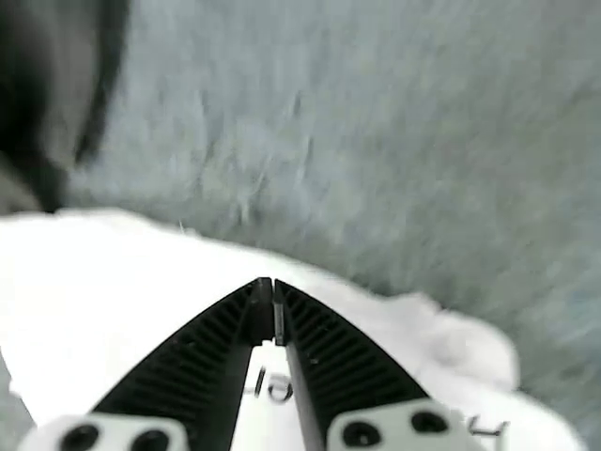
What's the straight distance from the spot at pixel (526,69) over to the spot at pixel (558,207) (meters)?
approx. 0.064 m
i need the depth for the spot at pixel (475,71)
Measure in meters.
approx. 0.171 m
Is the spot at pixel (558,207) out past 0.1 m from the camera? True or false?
true
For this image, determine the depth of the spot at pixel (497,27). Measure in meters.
approx. 0.166 m
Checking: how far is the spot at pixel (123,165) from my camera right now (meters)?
approx. 0.176 m
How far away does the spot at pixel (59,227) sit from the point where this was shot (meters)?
approx. 0.183 m
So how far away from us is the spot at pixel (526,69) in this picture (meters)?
approx. 0.171 m
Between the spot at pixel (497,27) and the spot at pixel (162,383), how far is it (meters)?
approx. 0.170 m
